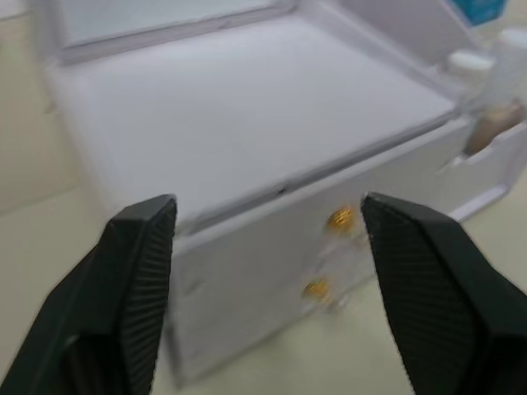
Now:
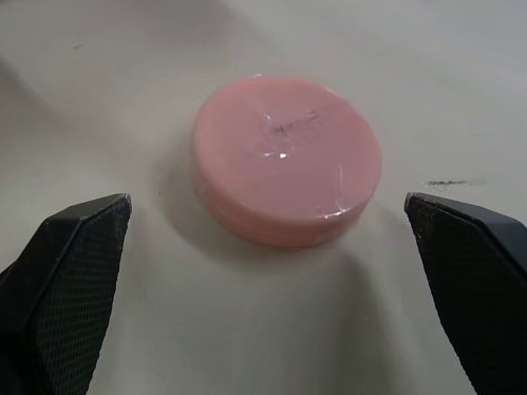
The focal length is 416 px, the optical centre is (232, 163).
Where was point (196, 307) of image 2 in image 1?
out of view
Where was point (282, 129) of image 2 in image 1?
out of view
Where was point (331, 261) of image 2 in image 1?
out of view
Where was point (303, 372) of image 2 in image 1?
out of view
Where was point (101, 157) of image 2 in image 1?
out of view
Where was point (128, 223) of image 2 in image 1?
on the gripper
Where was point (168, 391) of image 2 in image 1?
out of view
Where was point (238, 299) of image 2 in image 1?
out of view
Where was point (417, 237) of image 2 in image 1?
on the gripper
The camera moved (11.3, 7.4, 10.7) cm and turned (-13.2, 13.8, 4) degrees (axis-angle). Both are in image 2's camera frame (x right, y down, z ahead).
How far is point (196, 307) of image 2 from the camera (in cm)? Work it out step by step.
Match in image 1: out of view, so can't triangulate
Estimated depth ≈ 10.0 cm
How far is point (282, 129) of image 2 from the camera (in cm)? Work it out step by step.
Match in image 1: out of view, so can't triangulate
Estimated depth ≈ 11.5 cm
